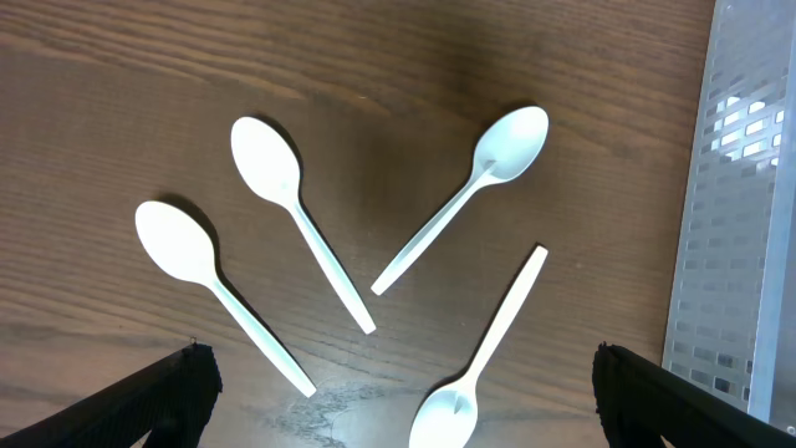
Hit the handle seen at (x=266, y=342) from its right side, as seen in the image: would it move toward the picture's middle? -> No
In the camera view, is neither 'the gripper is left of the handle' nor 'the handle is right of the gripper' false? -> No
